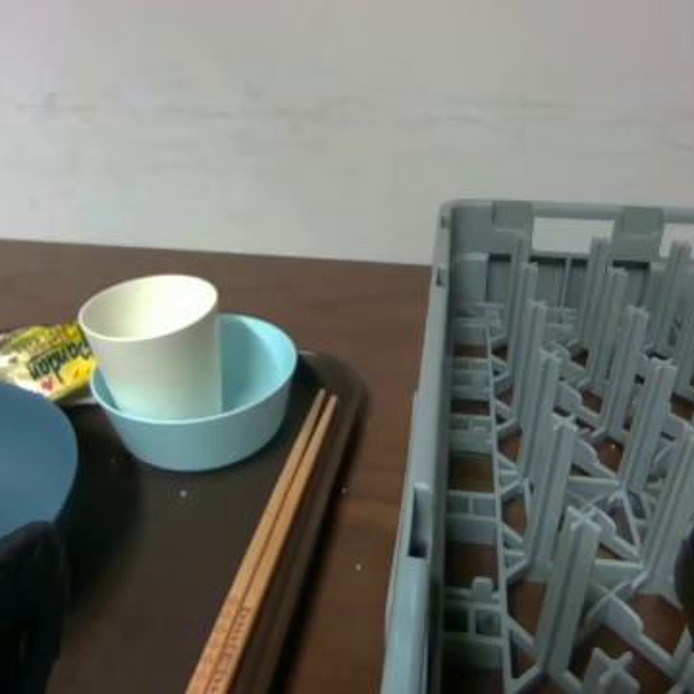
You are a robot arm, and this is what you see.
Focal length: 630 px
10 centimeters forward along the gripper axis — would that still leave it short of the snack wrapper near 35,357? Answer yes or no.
Yes
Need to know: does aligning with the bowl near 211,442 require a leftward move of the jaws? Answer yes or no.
Yes
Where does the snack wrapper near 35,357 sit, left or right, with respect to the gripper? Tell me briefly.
Left, I think.
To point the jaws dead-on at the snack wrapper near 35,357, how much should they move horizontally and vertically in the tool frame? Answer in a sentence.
Go 20.7 centimeters to the left and 9.8 centimeters down.
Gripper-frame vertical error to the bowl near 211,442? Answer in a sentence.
The TCP, moving up or down in the end effector's frame to center on the bowl near 211,442, needs to go 11.9 centimeters down.
